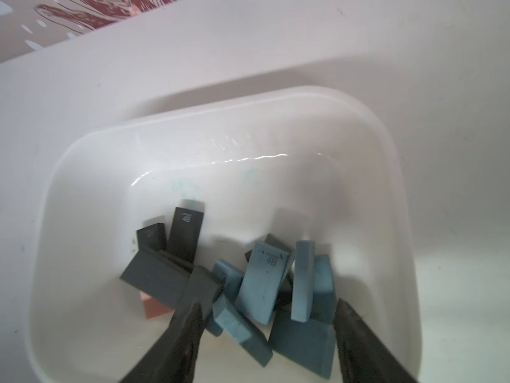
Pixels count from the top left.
[request] An arm moving in from the image's right side grabs the first object it reaches horizontally. Which is it, the blue eraser at <242, 330> or the pink eraser at <155, 309>?
[reply] the blue eraser
[request] To line the blue eraser at <242, 330> up horizontally with the pink eraser at <155, 309> in the image, which way should it slide, right or left?
[reply] left
